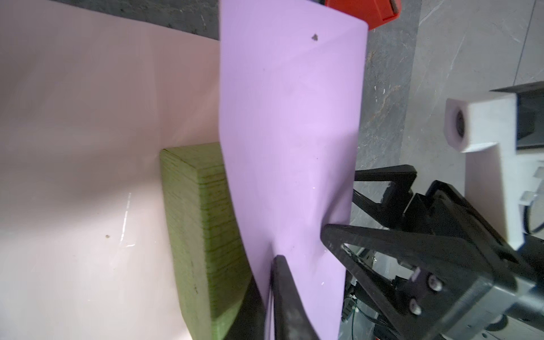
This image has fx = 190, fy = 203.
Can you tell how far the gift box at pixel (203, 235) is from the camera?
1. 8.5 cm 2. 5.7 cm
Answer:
1
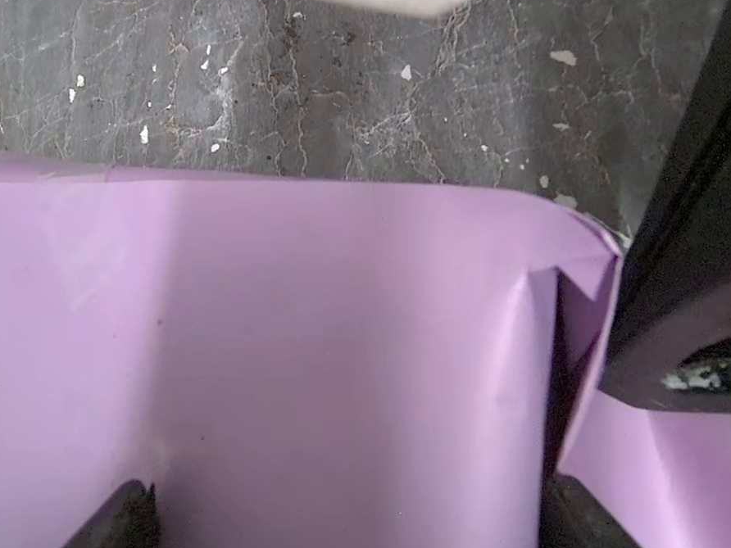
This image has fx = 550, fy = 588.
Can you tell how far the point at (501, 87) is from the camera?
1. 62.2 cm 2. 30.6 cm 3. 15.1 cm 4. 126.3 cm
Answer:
3
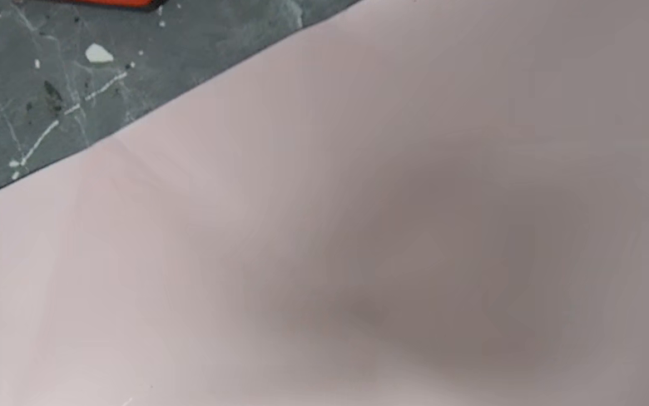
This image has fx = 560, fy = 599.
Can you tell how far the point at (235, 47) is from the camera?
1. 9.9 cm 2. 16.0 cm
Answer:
2
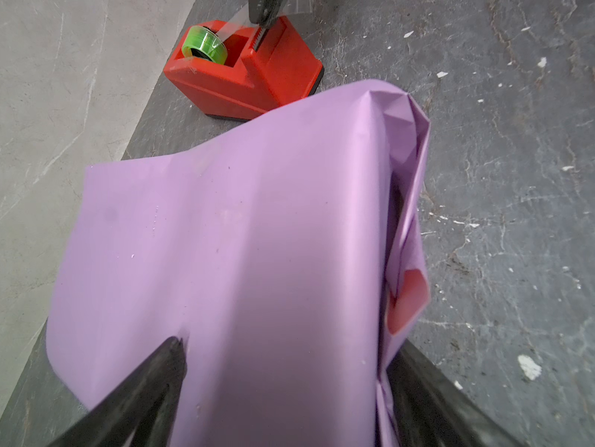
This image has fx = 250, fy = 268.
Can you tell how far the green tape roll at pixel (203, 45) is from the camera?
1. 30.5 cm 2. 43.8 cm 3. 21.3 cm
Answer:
3
